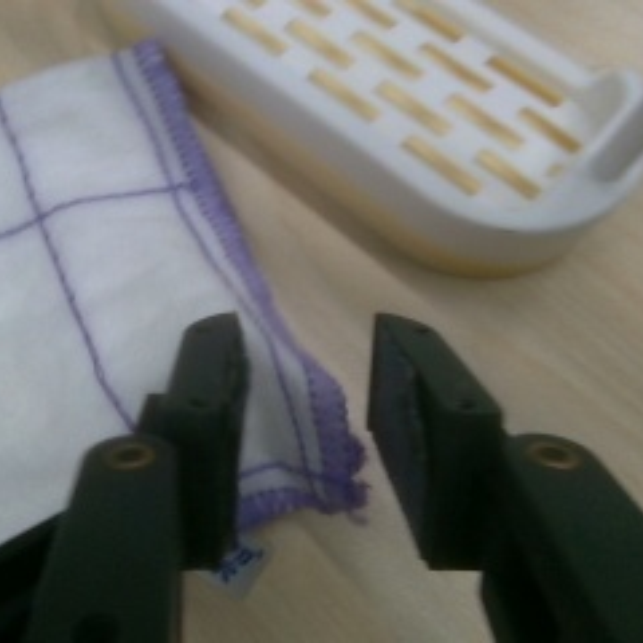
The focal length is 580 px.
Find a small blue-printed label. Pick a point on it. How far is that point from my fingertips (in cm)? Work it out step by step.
Where the fingertips would meet: pixel (296, 366), depth ≈ 11.2 cm
Small blue-printed label: pixel (234, 577), depth ≈ 12.3 cm
Ahead = object depth − fingertip depth = 12.3 − 11.2 = 1.1 cm
Right of the fingertips ≈ -1.2 cm
Down from the fingertips ≈ 4.5 cm
Total distance = √(ahead² + right² + down²) = √(1.1² + (-1.2)² + 4.5²) = 4.8 cm
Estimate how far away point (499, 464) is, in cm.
7.0
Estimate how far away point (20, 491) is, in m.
0.126
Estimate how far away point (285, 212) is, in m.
0.152
